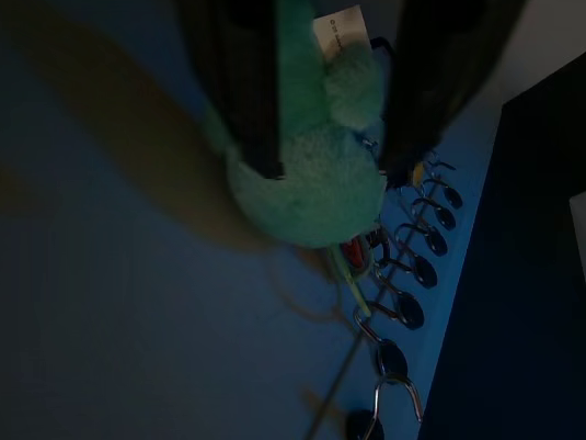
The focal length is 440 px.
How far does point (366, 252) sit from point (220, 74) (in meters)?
0.172

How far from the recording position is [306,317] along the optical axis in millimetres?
194

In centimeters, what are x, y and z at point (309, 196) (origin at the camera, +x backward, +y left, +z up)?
(-15.7, -0.6, 0.8)

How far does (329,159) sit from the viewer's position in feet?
0.496

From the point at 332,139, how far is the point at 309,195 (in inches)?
0.84

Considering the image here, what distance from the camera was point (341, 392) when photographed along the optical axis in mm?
191

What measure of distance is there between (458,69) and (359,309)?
16.5cm

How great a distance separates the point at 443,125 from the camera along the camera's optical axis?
89 mm

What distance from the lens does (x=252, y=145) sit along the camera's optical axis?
0.094 meters

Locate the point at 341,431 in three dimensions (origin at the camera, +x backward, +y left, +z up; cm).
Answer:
(-18.2, -2.0, -8.9)

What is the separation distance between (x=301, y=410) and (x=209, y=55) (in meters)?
0.144

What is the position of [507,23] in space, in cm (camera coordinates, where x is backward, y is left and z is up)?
(-7.0, -3.5, 3.2)

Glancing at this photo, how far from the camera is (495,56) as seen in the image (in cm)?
7.5

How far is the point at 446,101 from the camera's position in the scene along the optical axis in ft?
0.270

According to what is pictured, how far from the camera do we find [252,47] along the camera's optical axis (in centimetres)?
7.3

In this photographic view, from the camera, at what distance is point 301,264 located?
0.206 metres
